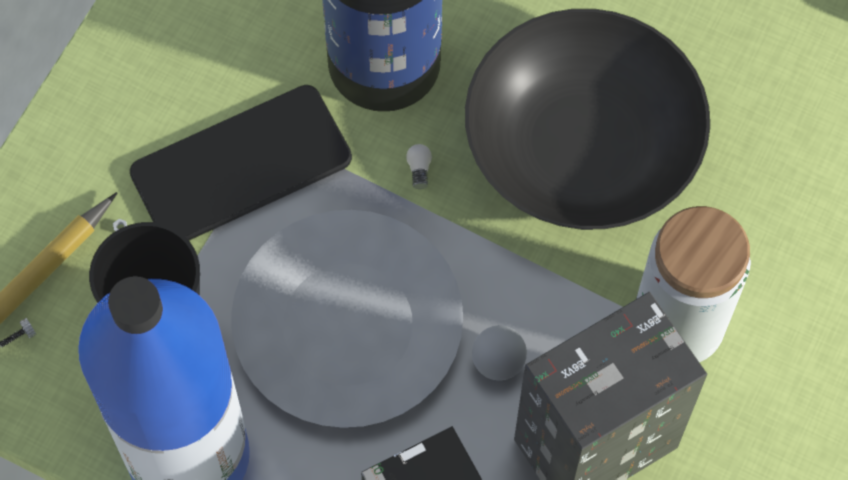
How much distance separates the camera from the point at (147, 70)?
~1.61 m.
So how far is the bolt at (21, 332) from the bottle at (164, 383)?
~0.30 m.
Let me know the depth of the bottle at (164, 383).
~1.25 m.
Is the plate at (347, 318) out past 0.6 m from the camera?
Yes.
